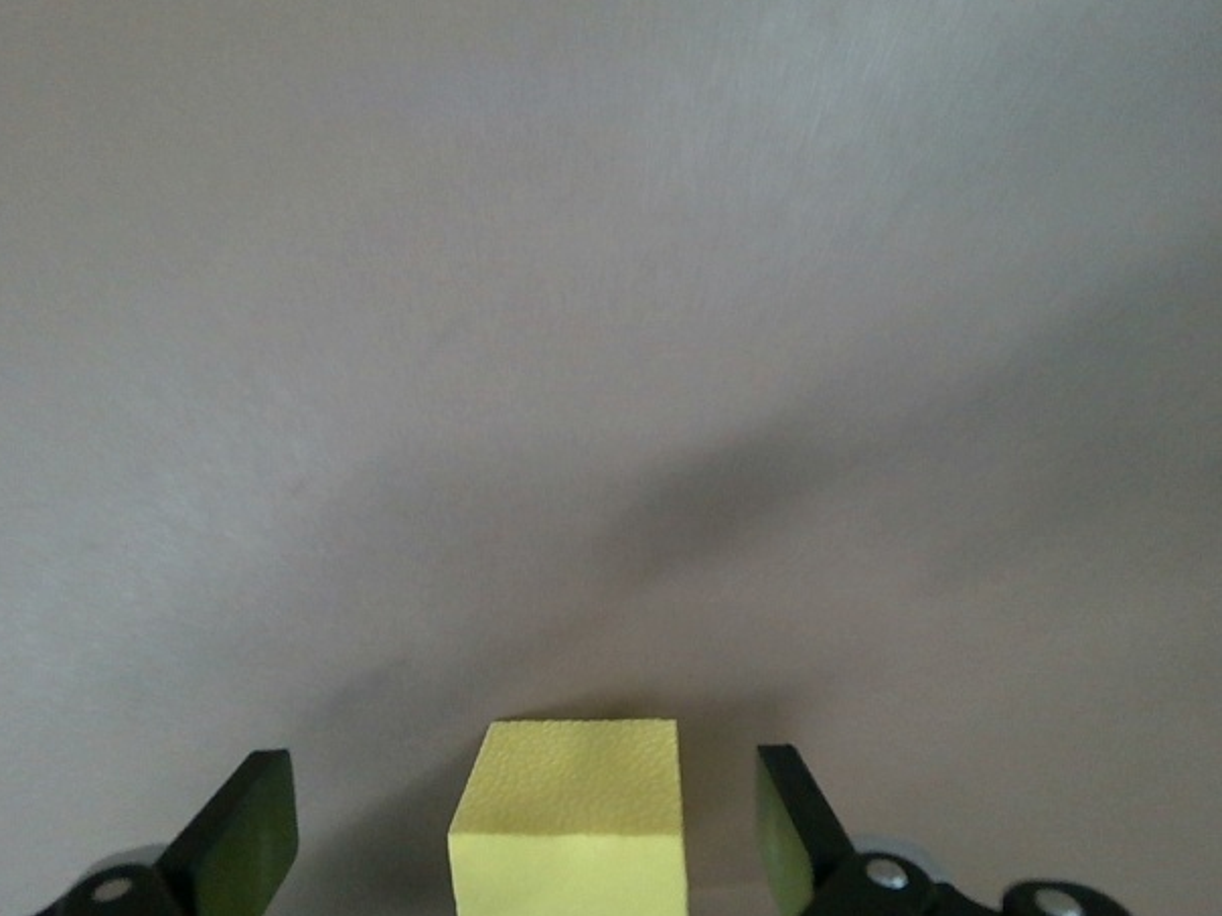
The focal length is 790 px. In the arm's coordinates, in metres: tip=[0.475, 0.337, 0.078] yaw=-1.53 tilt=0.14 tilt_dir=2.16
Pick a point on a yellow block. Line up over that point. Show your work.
Yellow block: at (566, 852)
Spot straight below the gripper: (570, 621)
Offset right in the image ≈ 0.007 m
Offset up in the image ≈ -0.030 m
Image right, in the arm's axes = (cos(yaw), sin(yaw)) = (cos(-1.53), sin(-1.53)) = (0.041, -0.999)
Image up, in the arm's axes = (-sin(yaw), cos(yaw)) = (0.999, 0.041)
Move = offset right × image right + offset up × image up = 0.007 × (0.041, -0.999) + (-0.030) × (0.999, 0.041) = (-0.030, -0.008) m
New position = tip + move = (0.475, 0.337) + (-0.030, -0.008) = (0.445, 0.329) m
Length of the move = √((-0.030)² + (-0.008)²) = 0.031 m
Lined up before the move (within 0.02 m)? 0.031 ≥ 0.02, so no
